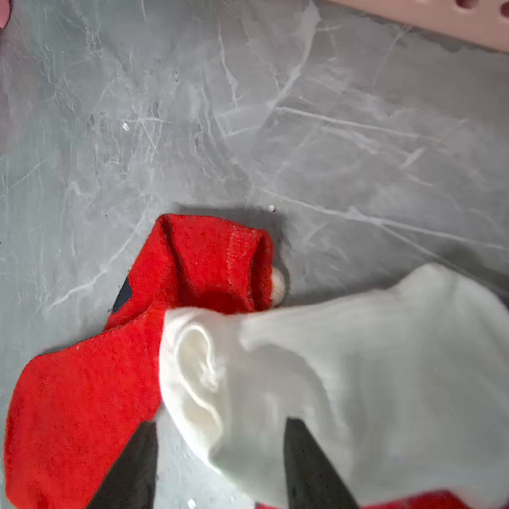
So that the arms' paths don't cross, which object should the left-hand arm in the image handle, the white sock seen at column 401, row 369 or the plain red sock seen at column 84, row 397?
The plain red sock.
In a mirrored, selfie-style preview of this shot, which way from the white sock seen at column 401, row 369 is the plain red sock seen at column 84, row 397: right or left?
Right.
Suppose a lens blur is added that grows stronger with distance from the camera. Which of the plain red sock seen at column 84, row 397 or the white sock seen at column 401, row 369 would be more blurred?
The plain red sock.
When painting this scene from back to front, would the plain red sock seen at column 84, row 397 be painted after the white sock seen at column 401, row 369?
No.
